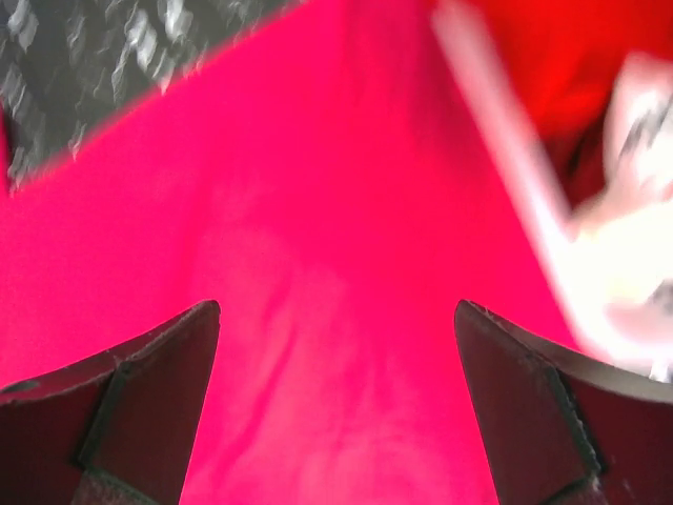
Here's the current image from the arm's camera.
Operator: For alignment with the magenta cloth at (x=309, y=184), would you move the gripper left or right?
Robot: left
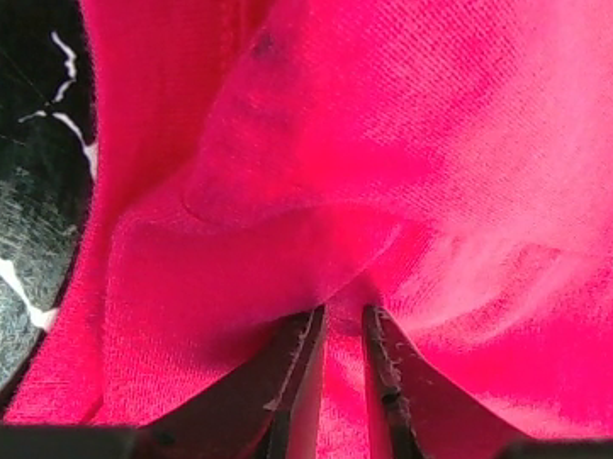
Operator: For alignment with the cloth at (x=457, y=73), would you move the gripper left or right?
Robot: right
